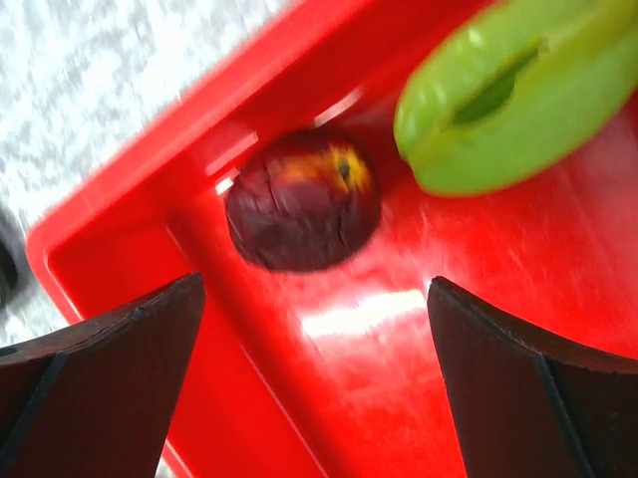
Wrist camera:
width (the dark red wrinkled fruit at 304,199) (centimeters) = 6.5
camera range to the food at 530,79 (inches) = 4.9
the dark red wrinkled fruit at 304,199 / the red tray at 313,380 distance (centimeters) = 14.8
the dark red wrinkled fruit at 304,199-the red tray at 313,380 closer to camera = dark red wrinkled fruit
